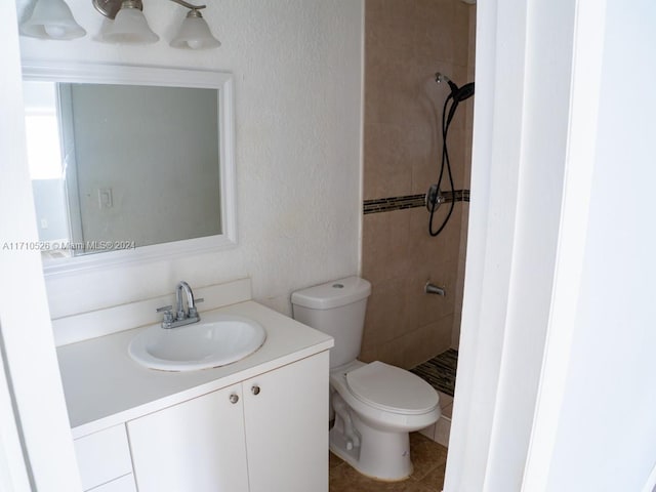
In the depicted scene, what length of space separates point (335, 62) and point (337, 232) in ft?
2.54

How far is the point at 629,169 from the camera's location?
0.58 metres

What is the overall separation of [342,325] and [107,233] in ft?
3.48

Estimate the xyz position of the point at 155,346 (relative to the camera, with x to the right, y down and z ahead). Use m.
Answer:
(-0.58, 0.34, 1.58)

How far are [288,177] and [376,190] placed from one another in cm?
58

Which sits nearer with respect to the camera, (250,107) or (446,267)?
(250,107)

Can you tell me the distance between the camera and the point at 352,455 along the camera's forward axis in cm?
226

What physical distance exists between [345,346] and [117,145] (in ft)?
4.24

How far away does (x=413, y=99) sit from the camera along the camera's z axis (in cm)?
254

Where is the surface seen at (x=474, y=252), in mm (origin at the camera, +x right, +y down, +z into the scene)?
(171, 8, 555)

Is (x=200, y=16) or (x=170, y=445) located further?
(x=200, y=16)

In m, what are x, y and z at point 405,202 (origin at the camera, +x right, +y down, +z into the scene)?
(0.43, -0.24, 2.62)

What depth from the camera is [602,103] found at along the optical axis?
482mm

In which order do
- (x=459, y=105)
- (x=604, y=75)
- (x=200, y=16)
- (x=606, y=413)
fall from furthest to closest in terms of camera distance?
(x=459, y=105)
(x=200, y=16)
(x=606, y=413)
(x=604, y=75)

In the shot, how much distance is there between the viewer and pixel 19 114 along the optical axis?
45cm

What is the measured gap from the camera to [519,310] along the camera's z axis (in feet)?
1.69

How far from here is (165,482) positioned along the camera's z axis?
1.36m

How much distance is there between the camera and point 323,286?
220cm

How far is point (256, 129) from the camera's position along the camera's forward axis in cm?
191

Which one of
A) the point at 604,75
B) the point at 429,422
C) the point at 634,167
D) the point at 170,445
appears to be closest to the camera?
the point at 604,75

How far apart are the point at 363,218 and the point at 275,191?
0.56 m

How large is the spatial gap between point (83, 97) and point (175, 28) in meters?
0.40

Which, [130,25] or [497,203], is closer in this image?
[497,203]
